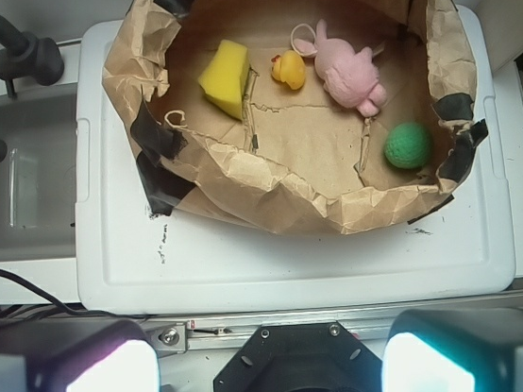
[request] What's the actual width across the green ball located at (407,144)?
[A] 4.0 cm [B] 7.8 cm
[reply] A
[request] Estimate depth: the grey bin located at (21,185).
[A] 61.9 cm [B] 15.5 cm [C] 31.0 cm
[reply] C
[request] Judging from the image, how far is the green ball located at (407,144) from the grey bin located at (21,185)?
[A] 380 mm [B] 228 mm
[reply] A
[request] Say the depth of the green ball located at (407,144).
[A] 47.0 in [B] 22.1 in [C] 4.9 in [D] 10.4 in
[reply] D
